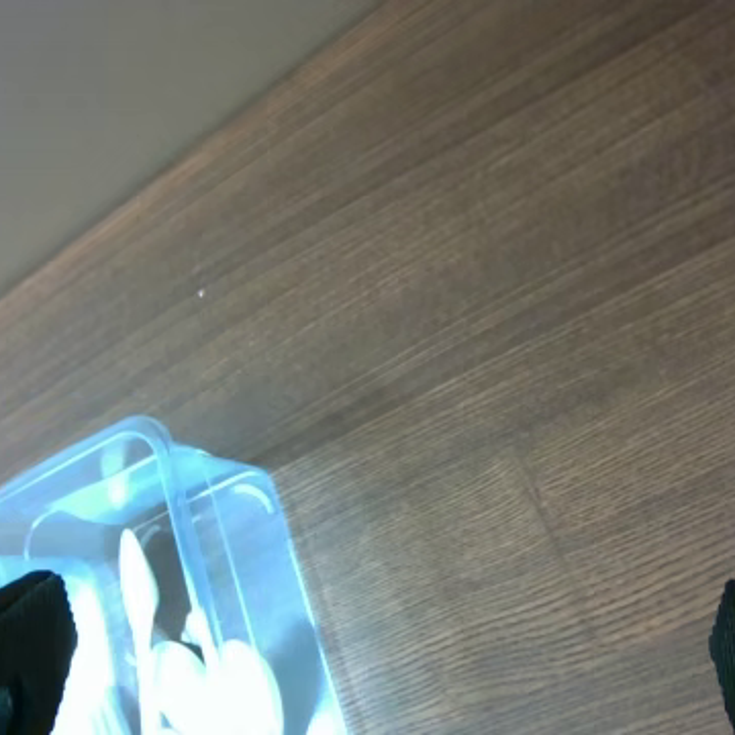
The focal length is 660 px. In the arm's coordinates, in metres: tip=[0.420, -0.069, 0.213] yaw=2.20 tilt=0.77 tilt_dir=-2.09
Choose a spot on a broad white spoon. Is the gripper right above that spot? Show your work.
Broad white spoon: at (137, 574)
Going straight down, the gripper lands at: (577, 566)
Offset right in the image ≈ -0.245 m
Offset up in the image ≈ -0.009 m
Image right, in the arm's axes = (cos(yaw), sin(yaw)) = (cos(2.20), sin(2.20)) = (-0.589, 0.808)
Image up, in the arm's axes = (-sin(yaw), cos(yaw)) = (-0.808, -0.589)
Move = offset right × image right + offset up × image up = -0.245 × (-0.589, 0.808) + (-0.009) × (-0.808, -0.589) = (0.152, -0.193) m
Goal = tip + move = (0.420, -0.069) + (0.152, -0.193) = (0.572, -0.262) m
Length of the move = √(0.152² + (-0.193)²) = 0.246 m
Lined up (within 0.02 m)? 0.246 ≥ 0.02, so no
